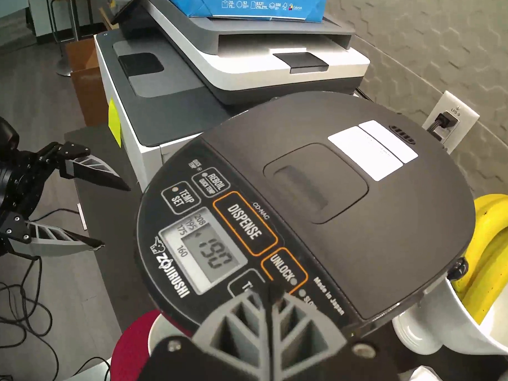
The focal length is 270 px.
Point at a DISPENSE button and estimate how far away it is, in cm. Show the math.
Position in the image: (245, 223)
Opposite edges: (233, 232), (258, 213)
Apparent span = √((258 − 233)² + (232 − 213)²) = 31 px
Physical span ≈ 1.9 cm
Depth = focal length × physical span ÷ apparent span = 270 × 1.9 ÷ 31 = 16.5 cm
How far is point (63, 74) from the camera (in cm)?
222.3
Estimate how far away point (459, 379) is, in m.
0.436
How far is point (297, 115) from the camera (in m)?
0.225
